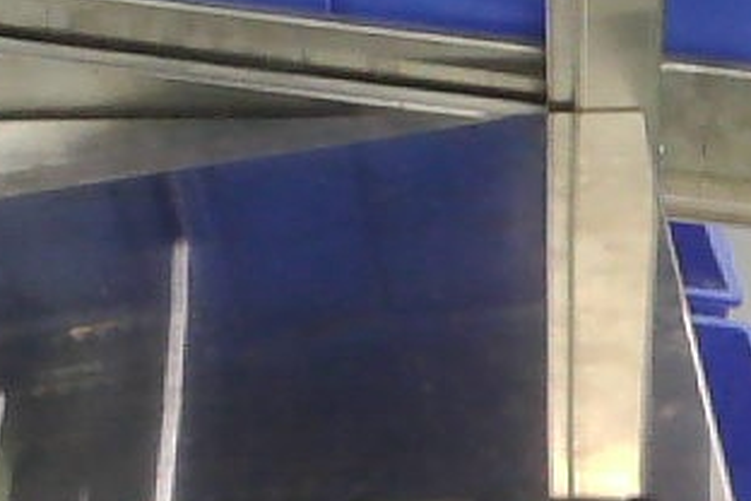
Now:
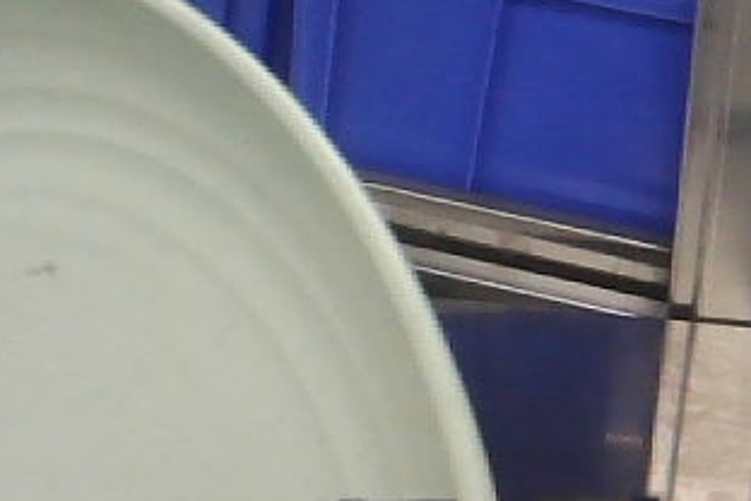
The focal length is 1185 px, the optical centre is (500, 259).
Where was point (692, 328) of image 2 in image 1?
[574, 121]
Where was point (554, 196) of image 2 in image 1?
[419, 10]
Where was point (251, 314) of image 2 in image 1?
out of view
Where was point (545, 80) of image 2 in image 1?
out of view
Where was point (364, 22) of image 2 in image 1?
out of view
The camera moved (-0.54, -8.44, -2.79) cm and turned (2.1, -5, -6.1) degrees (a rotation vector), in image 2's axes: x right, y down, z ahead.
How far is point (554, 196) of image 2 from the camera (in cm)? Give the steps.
In image 1: (419, 10)
Lens distortion: small
With the camera's turn undone = (419, 10) rotated by (-2.1, 5, 6.1) degrees = (547, 54)
Disparity in y = 54 - 196 = -142 px
Pixels from centre = 54 - 259 = -205 px
Depth = (focal length * move down - pixels from centre * move ahead) / disparity = (1185 * (-8.44) - (-205) * (-2.79)) / (-142) = (-10001.4 - 571.95) / (-142) = -10573.35 / (-142) = 74.5 cm
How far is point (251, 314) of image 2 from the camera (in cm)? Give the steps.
In image 1: out of view, so can't triangulate
Depth ≈ 15.6 cm
